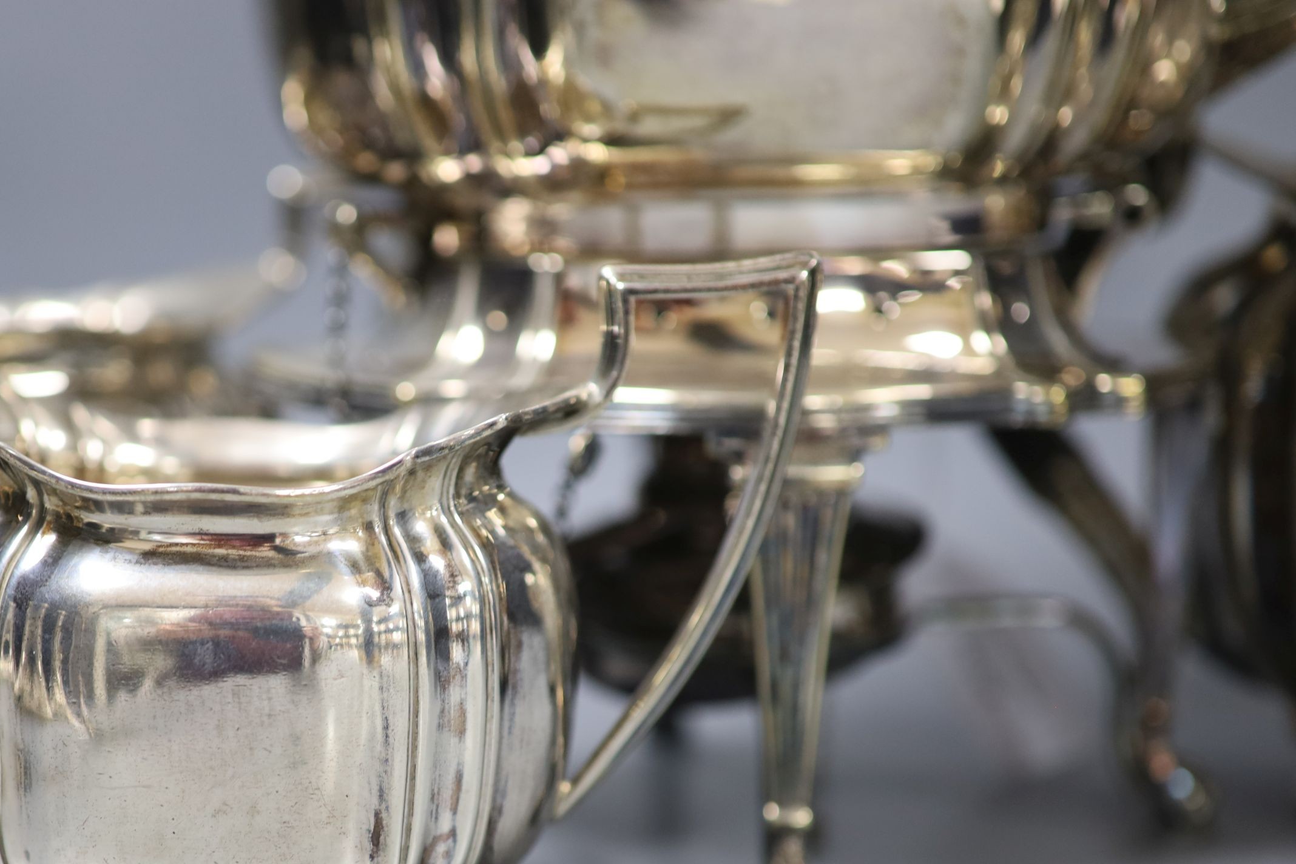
Question: distance camera the silver cream jug
Answer: 17.4 in.

Question: How far apart are the stand leg @ (796,679) and the silver cream jug @ (263,670) in real space, point to point?
Answer: 3.6 in.

Question: the depth at the stand leg @ (796,679)?
Answer: 19.4 in.

Question: What depth does the camera see the spot at pixel (420,844) at?
Answer: 17.9 in.

Question: Which would the camera see as farther away: the spot at pixel (410,702) or the spot at pixel (579,204)?
Answer: The spot at pixel (579,204).

Question: Depth to the jug handle @ (750,499), please.
Answer: 18.5 in.

Question: distance from camera to the spot at pixel (74,326)?
Answer: 21.8 in.

